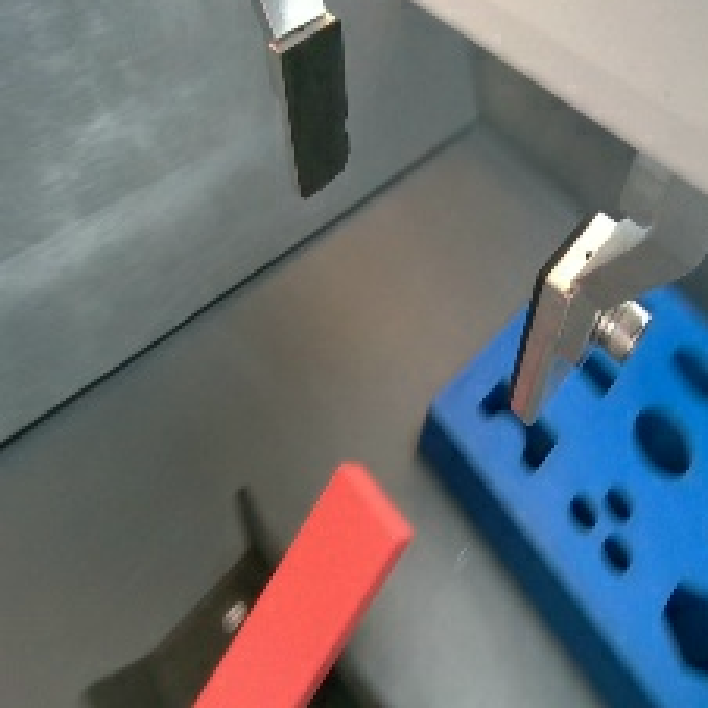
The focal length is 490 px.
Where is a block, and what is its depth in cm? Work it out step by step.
Pixel: (355, 537)
Edges: (255, 608), (335, 657)
Apparent size = sqrt((335 - 255)**2 + (657 - 608)**2) = 94 px
True size ~ 4.4 cm
Distance = focal length * true size / apparent size = 490 * 4.4 / 94 = 22.9 cm
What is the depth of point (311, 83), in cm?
13.8
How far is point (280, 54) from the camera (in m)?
0.129
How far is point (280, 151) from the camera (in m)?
0.432
